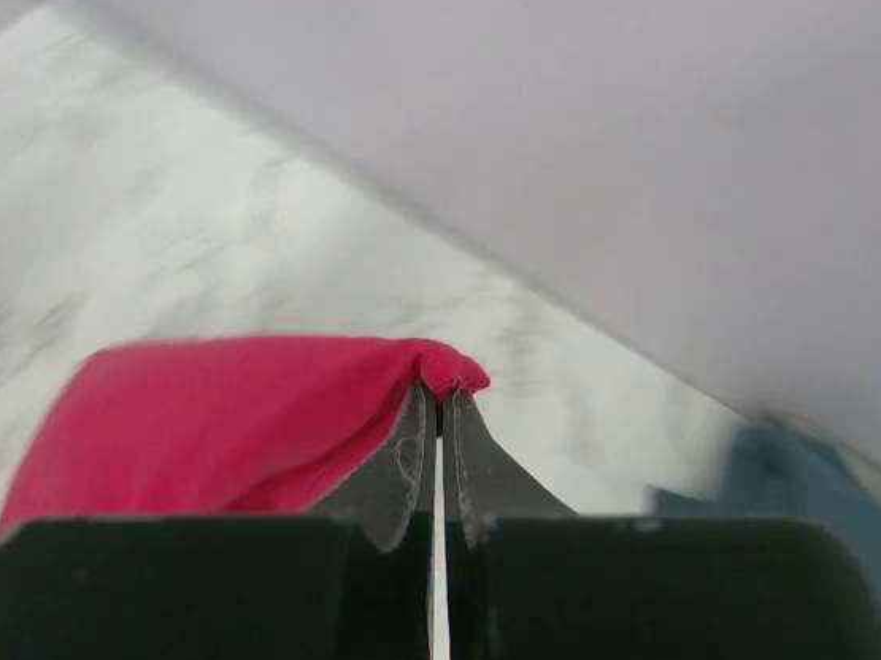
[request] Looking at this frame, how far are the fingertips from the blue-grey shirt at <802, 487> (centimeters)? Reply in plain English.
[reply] From the fingertips, the distance to the blue-grey shirt at <802, 487> comes to 44.5 centimetres.
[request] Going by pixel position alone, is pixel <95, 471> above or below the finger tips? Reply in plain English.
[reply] Pixel <95, 471> appears below the finger tips in the image.
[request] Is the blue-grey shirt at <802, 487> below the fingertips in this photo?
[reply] Yes.
